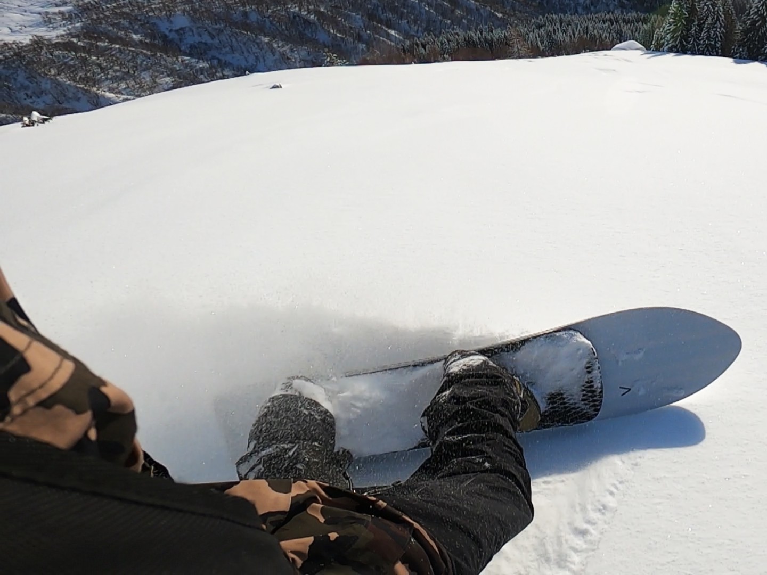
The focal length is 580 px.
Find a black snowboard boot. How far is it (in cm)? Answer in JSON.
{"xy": [295, 437], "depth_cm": 118.4}
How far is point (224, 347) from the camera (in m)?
1.440
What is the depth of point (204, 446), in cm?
127.2
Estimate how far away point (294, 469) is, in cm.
110.7
